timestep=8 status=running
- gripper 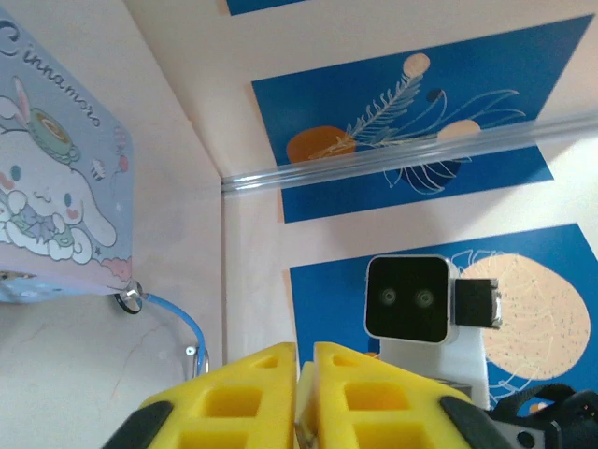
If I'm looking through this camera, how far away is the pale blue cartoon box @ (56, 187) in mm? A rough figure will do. I'd estimate 198 millimeters.
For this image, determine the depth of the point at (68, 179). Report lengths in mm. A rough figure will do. The point at (68, 179) sits about 209 millimeters away.
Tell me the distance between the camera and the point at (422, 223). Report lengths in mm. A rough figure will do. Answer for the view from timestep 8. 819 millimeters.
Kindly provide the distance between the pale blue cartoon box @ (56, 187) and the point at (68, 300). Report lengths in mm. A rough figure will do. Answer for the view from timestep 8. Close to 139 millimeters.
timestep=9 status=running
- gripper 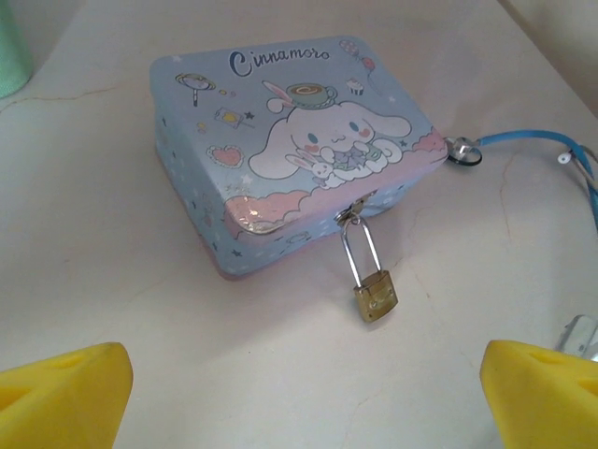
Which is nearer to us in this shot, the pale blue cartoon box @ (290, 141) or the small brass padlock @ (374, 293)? Looks like the pale blue cartoon box.
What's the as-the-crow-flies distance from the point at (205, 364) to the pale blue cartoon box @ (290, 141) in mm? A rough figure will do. approx 140 millimeters
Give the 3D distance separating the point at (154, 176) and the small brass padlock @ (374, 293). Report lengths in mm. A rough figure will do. 175 millimeters
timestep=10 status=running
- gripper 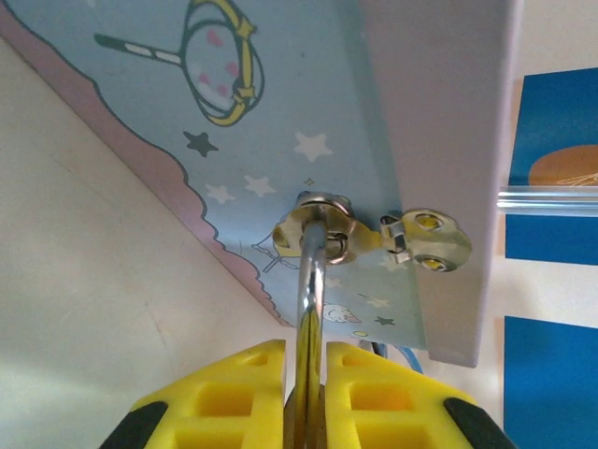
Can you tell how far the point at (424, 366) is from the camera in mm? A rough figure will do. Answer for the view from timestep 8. Close to 181 millimeters.
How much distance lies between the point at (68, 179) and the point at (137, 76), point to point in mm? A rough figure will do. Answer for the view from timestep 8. About 352 millimeters.
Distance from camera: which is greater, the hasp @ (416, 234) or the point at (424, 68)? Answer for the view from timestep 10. The hasp @ (416, 234) is further away.
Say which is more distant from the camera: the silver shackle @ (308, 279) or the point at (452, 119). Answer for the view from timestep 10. The farther one is the silver shackle @ (308, 279).
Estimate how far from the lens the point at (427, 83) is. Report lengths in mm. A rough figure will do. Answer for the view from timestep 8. I'd estimate 731 millimeters.
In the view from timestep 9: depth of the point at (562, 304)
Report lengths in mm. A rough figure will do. The camera is 330 millimeters from the point at (562, 304).
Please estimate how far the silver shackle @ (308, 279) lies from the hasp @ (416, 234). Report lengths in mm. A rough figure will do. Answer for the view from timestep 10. 23 millimeters
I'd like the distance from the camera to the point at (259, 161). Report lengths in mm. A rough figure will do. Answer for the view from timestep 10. Somewhere near 65 millimeters.
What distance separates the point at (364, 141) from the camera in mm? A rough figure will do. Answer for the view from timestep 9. Roughly 239 millimeters from the viewpoint.
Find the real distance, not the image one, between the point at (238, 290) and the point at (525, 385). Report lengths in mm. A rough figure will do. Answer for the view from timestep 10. Roughly 630 millimeters in a straight line.
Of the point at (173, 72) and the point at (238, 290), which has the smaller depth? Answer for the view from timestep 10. The point at (173, 72) is closer to the camera.
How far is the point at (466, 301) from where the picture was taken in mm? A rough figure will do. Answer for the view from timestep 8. Somewhere near 176 millimeters.
